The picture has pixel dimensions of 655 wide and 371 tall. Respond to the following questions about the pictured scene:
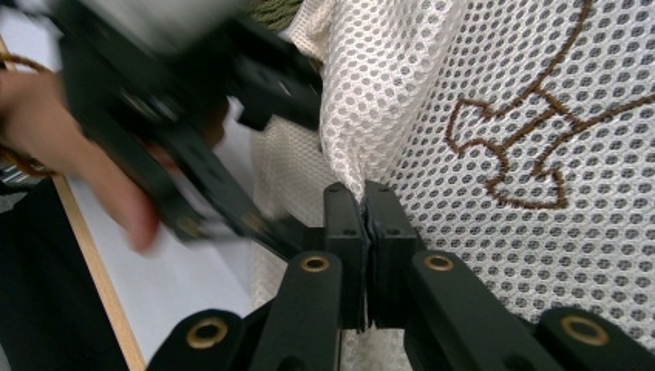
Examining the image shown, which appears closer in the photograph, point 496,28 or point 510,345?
point 510,345

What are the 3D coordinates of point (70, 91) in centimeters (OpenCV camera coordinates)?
(-8.5, -3.1, 11.0)

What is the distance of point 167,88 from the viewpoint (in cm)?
11.2

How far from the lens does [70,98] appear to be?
11.0 cm

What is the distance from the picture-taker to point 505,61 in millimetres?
130

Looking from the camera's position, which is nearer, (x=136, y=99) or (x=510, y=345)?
(x=510, y=345)

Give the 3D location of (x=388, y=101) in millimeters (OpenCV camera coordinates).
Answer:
(23, -31, 123)

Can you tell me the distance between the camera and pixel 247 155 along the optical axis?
0.237 metres

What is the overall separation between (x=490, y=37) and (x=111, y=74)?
0.146 meters

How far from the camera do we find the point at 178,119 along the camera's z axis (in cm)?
11.9

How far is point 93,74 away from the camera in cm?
11.0

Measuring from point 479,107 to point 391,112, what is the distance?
36mm

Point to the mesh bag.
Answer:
(495, 93)

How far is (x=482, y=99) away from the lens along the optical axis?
0.132 m

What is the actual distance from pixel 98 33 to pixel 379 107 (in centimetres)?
9.6

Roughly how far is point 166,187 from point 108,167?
3.4 cm

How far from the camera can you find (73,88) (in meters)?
0.109
